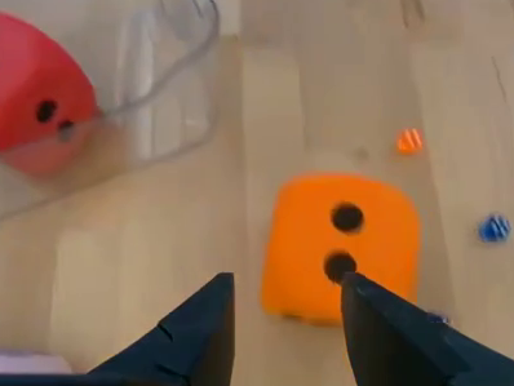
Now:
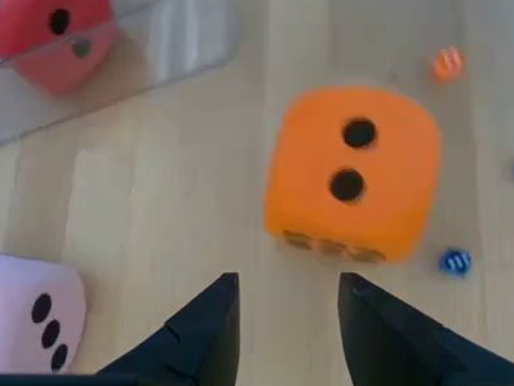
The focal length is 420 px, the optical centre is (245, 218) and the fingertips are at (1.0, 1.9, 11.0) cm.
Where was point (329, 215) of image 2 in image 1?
[325, 296]
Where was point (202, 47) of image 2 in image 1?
[184, 133]
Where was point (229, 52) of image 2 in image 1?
[210, 135]
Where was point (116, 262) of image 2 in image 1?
[106, 346]
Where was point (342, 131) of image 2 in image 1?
[332, 216]
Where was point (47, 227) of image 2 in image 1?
[30, 312]
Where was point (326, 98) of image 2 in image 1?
[314, 185]
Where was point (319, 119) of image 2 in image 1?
[310, 205]
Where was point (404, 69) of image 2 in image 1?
[372, 145]
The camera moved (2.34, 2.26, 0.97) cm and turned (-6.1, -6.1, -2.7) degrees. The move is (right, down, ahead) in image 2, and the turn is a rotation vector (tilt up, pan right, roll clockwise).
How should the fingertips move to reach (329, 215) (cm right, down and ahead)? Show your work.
Match in image 1: (325, 296)
Lens distortion: small
With the camera's turn undone = (325, 296) rotated by (6.1, 6.1, 2.7) degrees = (368, 257)
Parallax in y = 257 − 215 = 42 px
Pixels from centre = 257 − 218 = 39 px
Depth = (focal length × move down − pixels from centre × move ahead) ÷ parallax = (420 × 2.26 − 39 × 0.97) ÷ 42 = (949.2 − 37.83) ÷ 42 = 911.37 ÷ 42 = 21.7 cm
Right of the camera = (x − centre x) × depth ÷ focal length = (329 − 245) × 21.7 ÷ 420 = 4.3 cm
Down from the camera = (y − centre y) × depth ÷ focal length = (215 − 218) × 21.7 ÷ 420 = -0.2 cm
From the fingertips = (right, down, depth) − fingertips = (4.3, -0.2, 21.7) − (1.0, 1.9, 11.0) = (3.3, -2.1, 10.7) cm
Would the fingertips close on that exact spot? no
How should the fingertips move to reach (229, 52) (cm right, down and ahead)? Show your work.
Match in image 1: (210, 135)
Lens distortion: small
With the camera's turn undone = (210, 135) rotated by (6.1, 6.1, 2.7) degrees = (260, 87)
Parallax in y = 87 − 52 = 35 px
Pixels from centre = 87 − 218 = -131 px
Depth = (focal length × move down − pixels from centre × move ahead) ÷ parallax = (420 × 2.26 − (-131) × 0.97) ÷ 35 = (949.2 − (-127.07)) ÷ 35 = 1076.27 ÷ 35 = 30.8 cm
Right of the camera = (x − centre x) × depth ÷ focal length = (229 − 245) × 30.8 ÷ 420 = -1.2 cm
Down from the camera = (y − centre y) × depth ÷ focal length = (52 − 218) × 30.8 ÷ 420 = -12.2 cm
From the fingertips = (right, down, depth) − fingertips = (-1.2, -12.2, 30.8) − (1.0, 1.9, 11.0) = (-2.2, -14.1, 19.8) cm
Would the fingertips close on that exact spot? no
